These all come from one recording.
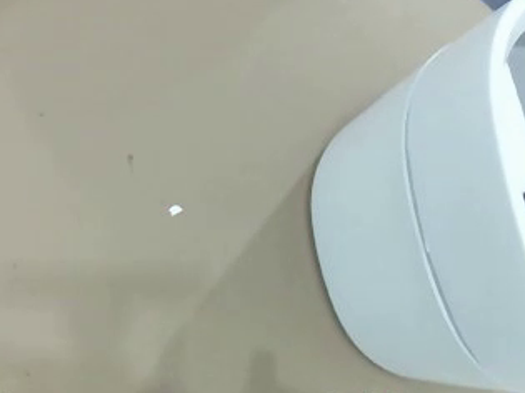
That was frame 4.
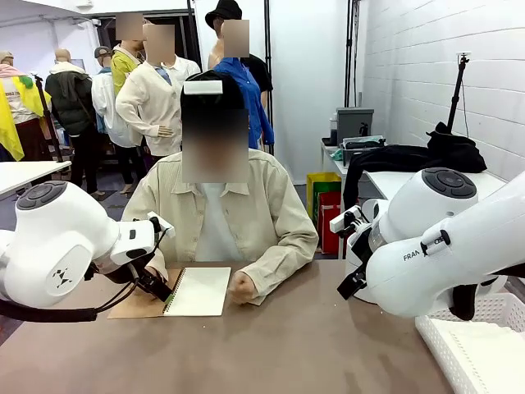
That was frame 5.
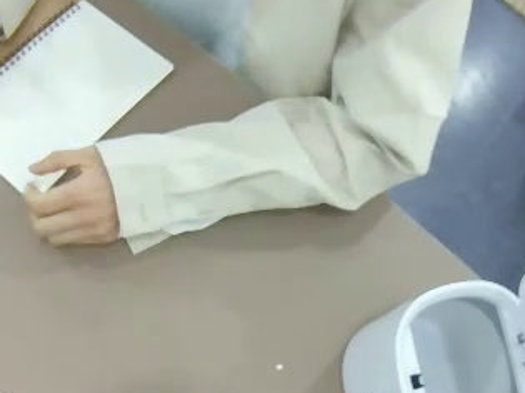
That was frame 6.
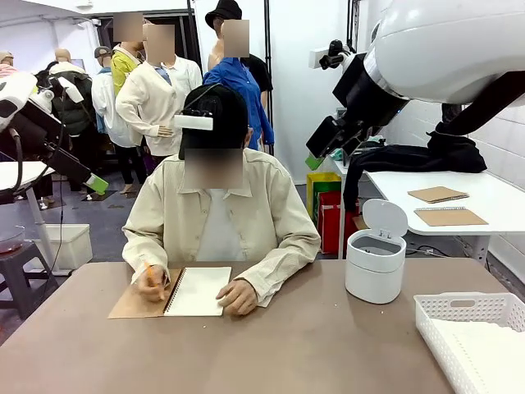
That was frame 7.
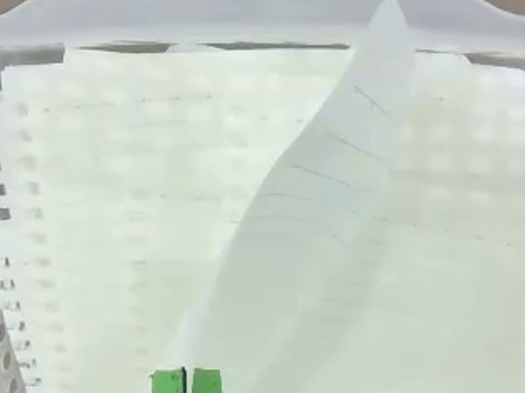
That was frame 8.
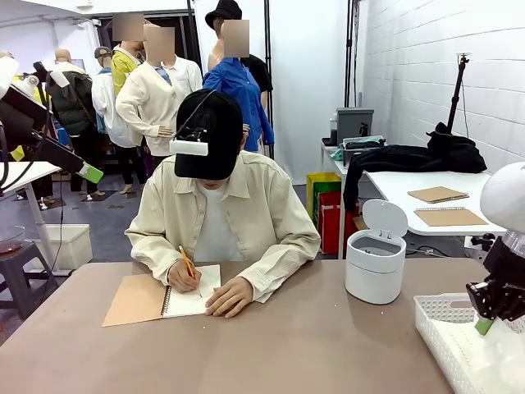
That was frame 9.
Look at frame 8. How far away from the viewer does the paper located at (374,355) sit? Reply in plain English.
The paper located at (374,355) appears at a camera distance of 7.4 in.
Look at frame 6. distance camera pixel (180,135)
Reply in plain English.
The z-distance from the camera to pixel (180,135) is 21.3 in.
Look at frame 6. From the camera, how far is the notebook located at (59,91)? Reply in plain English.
The camera depth at the notebook located at (59,91) is 23.7 in.
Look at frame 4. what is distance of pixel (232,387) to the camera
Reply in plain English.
Along the camera's viewing axis, pixel (232,387) is 9.6 in out.
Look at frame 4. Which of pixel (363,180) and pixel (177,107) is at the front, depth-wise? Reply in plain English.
Of pixel (363,180) and pixel (177,107), the camera is closer to pixel (363,180).
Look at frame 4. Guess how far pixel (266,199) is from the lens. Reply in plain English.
In camera coordinates, pixel (266,199) has a depth of 10.4 in.
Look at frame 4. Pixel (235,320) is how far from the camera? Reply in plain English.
Pixel (235,320) appears at a camera distance of 9.9 in.
